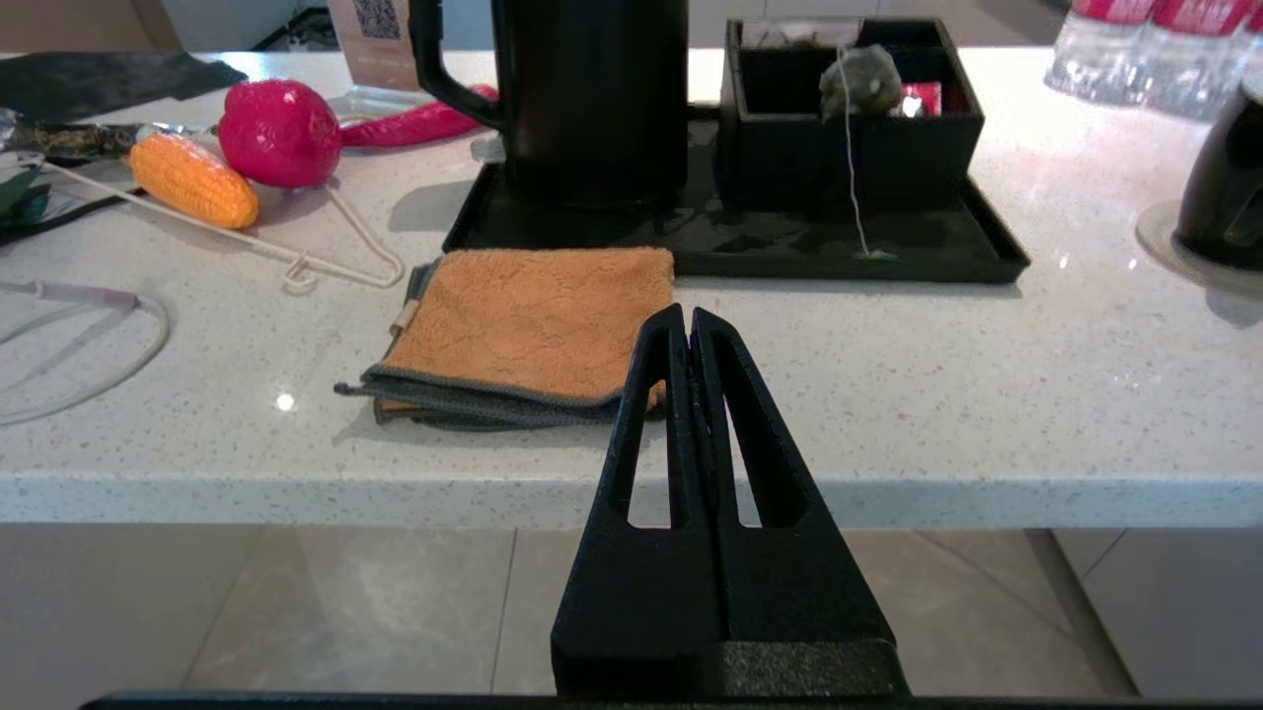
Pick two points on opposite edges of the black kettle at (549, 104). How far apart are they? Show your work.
True size ≈ 16.4 cm
Edges: (450, 104), (686, 104)
Size in the image = 686 - 450 = 236 px
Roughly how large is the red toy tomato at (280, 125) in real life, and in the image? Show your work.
True size ≈ 7.2 cm
Edges: (280, 80), (280, 186)
Size in the image = 186 - 80 = 106 px
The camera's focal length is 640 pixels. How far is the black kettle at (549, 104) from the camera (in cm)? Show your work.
Distance from the camera = focal length × true size / size in the image = 640 × 16.4 / 236 = 44.5 cm
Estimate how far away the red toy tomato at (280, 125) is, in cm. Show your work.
Distance from the camera = focal length × true size / size in the image = 640 × 7.2 / 106 = 43.5 cm
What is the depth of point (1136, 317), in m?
0.372
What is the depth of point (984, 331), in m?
0.363
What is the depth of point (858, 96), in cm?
41.0
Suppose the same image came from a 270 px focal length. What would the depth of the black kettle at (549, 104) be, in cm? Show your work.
Distance from the camera = focal length × true size / size in the image = 270 × 16.4 / 236 = 18.8 cm
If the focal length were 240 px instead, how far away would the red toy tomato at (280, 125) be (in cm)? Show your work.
Distance from the camera = focal length × true size / size in the image = 240 × 7.2 / 106 = 16.3 cm
